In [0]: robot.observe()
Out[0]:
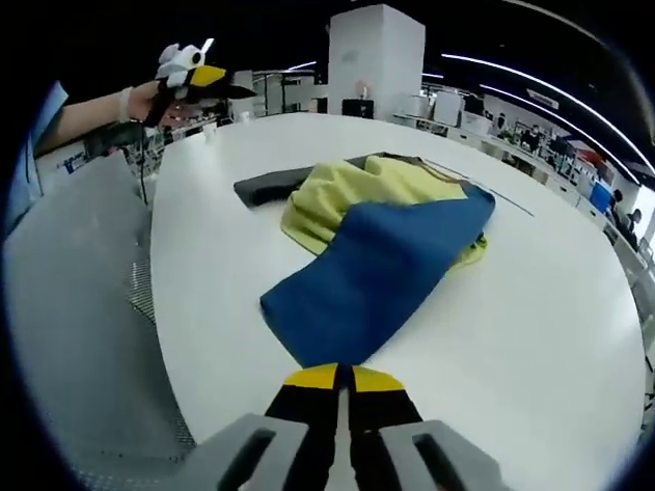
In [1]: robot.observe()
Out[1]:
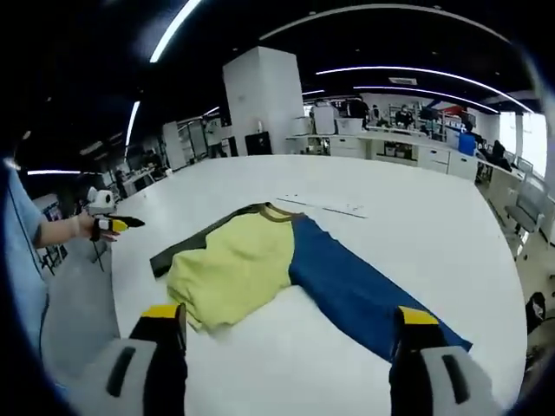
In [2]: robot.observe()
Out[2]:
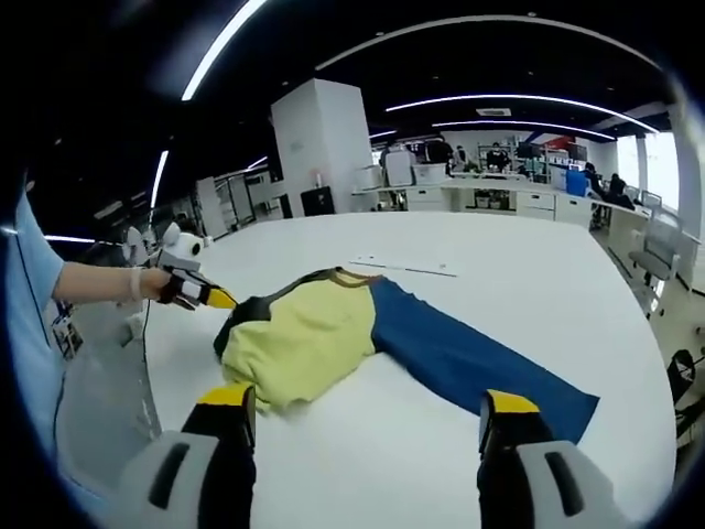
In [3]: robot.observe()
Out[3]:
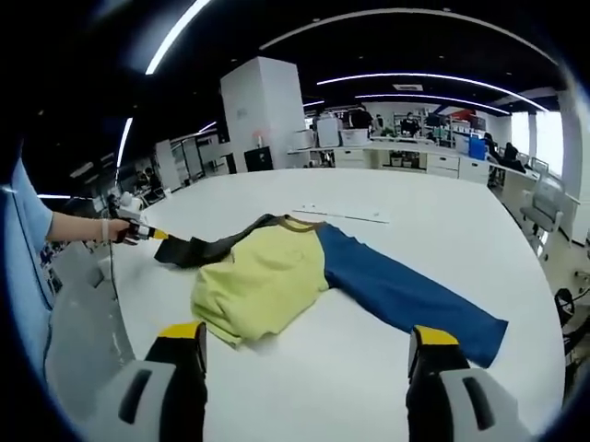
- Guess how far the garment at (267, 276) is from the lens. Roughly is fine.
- 0.33 m
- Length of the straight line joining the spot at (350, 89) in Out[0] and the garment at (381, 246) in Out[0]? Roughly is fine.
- 3.18 m
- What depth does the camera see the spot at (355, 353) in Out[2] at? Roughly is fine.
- 0.30 m
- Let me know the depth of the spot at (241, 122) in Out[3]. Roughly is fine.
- 2.70 m
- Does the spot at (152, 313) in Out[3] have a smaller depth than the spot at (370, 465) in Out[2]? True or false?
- False
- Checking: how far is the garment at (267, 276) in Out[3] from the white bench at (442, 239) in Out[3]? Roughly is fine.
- 0.38 m
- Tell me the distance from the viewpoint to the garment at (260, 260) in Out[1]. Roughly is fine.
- 0.33 m
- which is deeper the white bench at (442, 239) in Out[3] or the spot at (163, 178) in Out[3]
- The spot at (163, 178) in Out[3]
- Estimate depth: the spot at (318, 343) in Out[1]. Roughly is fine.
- 0.19 m
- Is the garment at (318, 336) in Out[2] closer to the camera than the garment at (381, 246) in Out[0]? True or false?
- False
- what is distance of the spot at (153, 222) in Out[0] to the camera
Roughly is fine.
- 0.25 m
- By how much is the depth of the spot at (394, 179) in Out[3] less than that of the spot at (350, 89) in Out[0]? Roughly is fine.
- 1.69 m
